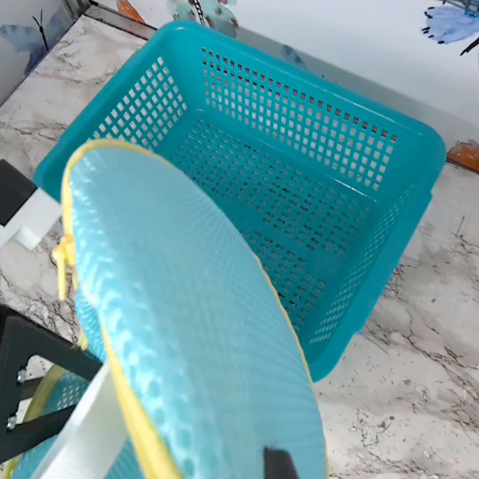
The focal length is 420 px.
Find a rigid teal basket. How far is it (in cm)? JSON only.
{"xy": [315, 167], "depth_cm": 51.4}
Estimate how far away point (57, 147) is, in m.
0.439
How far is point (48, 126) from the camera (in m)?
0.592
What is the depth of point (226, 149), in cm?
54.3
